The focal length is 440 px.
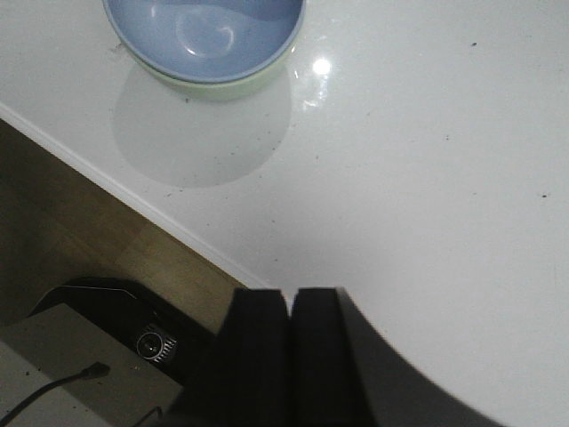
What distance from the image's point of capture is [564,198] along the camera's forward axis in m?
0.34

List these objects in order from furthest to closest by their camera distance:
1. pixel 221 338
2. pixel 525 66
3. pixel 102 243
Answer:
pixel 102 243, pixel 525 66, pixel 221 338

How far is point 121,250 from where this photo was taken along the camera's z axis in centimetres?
110.9

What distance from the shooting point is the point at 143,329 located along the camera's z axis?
0.93m

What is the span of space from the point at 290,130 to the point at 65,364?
573mm

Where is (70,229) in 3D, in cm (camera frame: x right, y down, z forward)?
(-53.7, 6.6, 112.2)

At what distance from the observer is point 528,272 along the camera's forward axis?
32.2cm

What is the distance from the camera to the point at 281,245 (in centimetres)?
32.3

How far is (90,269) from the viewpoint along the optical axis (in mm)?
1095

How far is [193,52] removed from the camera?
0.36m

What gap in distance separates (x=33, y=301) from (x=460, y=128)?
3.544 ft

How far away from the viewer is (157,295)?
1078 mm

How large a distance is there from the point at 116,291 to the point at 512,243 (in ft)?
2.81

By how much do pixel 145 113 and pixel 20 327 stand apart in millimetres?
552

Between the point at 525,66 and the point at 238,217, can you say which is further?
the point at 525,66

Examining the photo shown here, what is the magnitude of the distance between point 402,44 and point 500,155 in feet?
0.40

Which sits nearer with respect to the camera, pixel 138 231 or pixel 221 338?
pixel 221 338

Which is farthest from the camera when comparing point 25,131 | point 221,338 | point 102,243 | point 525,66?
point 102,243

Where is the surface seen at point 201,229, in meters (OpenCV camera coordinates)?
(-0.060, 0.019, 0.325)

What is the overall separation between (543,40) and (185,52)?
302 millimetres

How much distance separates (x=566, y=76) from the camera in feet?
1.20

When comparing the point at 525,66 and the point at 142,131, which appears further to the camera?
the point at 525,66

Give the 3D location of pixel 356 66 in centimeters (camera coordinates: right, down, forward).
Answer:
(6.2, -11.3, 36.4)
